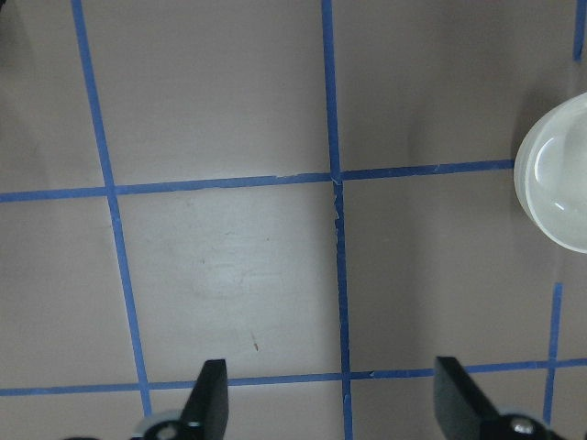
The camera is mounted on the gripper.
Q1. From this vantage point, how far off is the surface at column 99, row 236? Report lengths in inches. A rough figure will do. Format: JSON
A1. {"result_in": 18}

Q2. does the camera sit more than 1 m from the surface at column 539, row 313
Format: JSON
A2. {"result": false}

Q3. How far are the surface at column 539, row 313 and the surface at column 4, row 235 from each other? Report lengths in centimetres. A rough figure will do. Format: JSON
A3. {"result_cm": 60}

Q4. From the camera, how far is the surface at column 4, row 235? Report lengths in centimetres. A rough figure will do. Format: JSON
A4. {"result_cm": 46}

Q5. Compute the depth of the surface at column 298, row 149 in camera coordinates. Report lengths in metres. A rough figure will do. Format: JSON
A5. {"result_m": 0.44}

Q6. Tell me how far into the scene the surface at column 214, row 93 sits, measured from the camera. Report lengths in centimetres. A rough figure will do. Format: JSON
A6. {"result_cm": 43}

